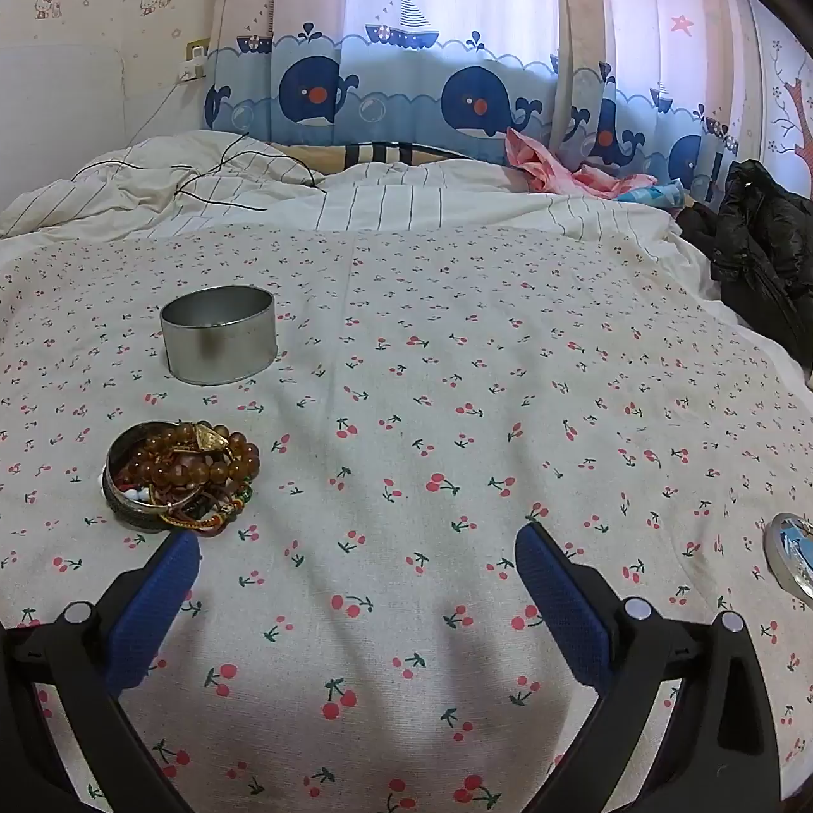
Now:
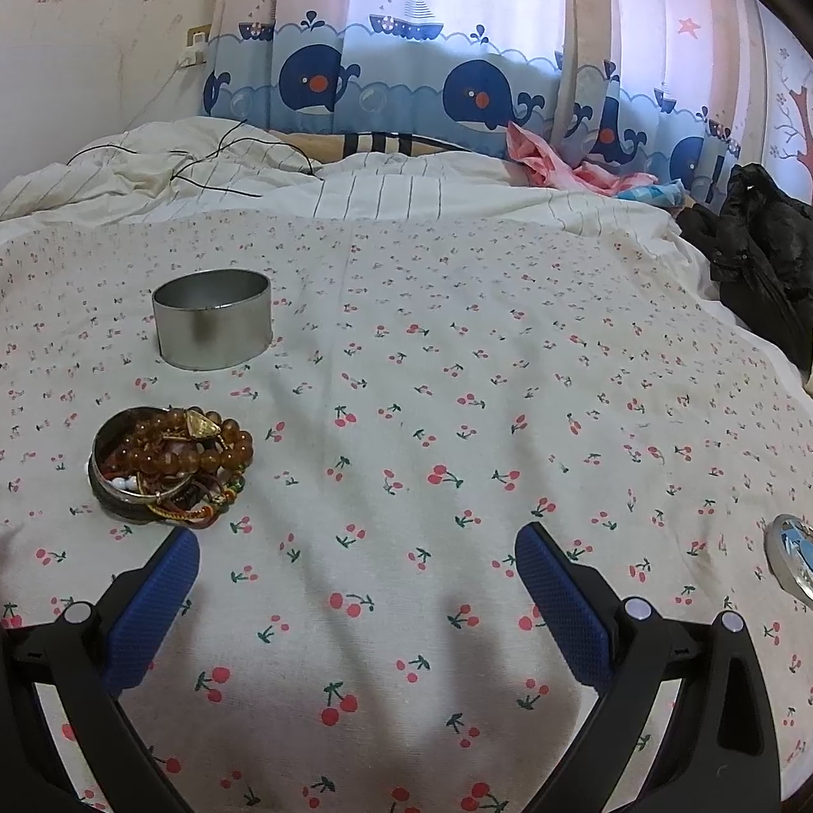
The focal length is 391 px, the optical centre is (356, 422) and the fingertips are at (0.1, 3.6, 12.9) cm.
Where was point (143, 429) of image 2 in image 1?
[154, 443]
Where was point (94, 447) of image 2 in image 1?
[107, 460]
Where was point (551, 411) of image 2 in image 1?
[548, 418]
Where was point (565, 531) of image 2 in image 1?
[558, 535]
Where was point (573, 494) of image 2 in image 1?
[567, 499]
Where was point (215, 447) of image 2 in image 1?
[223, 460]
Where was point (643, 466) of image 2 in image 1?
[638, 470]
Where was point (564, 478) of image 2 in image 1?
[559, 483]
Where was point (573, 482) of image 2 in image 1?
[568, 487]
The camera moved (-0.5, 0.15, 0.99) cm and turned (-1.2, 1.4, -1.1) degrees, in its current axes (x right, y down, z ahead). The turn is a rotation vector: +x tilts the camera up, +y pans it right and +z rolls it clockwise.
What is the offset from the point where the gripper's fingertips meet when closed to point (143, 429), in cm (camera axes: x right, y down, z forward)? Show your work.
Same point in image 1: (154, 443)
Lens distortion: too large to triangulate
Depth ≈ 20.2 cm
Right of the camera ≈ -12.4 cm
Down from the camera ≈ 0.4 cm
Offset = (right, down, depth) - fingertips = (-12.4, 0.4, 20.2) - (0.1, 3.6, 12.9) = (-12.5, -3.2, 7.3) cm
Between the fingers? no
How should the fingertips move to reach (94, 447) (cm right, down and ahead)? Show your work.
Same point in image 1: (107, 460)
Lens distortion: too large to triangulate
Depth ≈ 18.6 cm
Right of the camera ≈ -15.0 cm
Down from the camera ≈ 1.4 cm
Offset = (right, down, depth) - fingertips = (-15.0, 1.4, 18.6) - (0.1, 3.6, 12.9) = (-15.1, -2.2, 5.7) cm
Between the fingers? no
